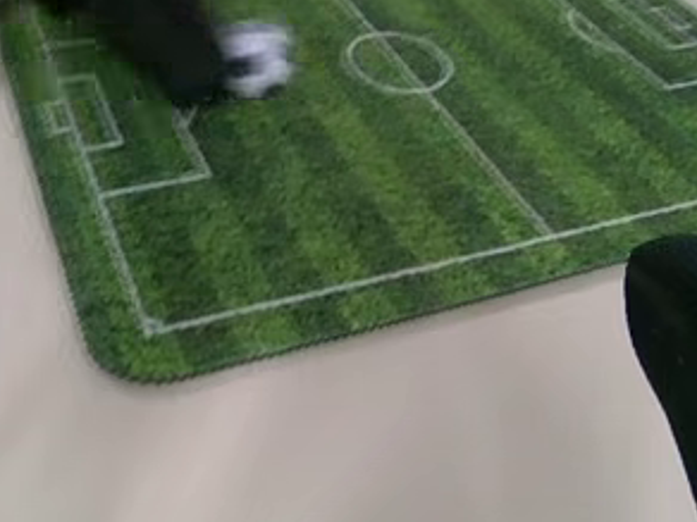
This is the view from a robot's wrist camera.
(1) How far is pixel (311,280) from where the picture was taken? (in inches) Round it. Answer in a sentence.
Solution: In this image, the depth of pixel (311,280) is roughly 8 in.
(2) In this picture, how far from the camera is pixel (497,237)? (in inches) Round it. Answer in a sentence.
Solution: The range from the camera to pixel (497,237) is 9 in.
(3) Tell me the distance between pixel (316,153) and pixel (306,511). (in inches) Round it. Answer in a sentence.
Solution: The direct distance between pixel (316,153) and pixel (306,511) works out to 4 in.
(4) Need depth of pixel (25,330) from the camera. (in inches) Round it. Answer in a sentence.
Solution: From the viewpoint of this photo, pixel (25,330) is 8 in away.
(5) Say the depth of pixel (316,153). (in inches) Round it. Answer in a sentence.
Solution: From the viewpoint of this photo, pixel (316,153) is 10 in away.
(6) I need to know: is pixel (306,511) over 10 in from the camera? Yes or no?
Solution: no
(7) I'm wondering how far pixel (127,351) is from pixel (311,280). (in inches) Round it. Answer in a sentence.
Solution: The estimated distance from pixel (127,351) to pixel (311,280) is 2 in.
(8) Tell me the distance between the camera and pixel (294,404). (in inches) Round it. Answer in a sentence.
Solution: From the look of it, pixel (294,404) is 8 in from the camera.
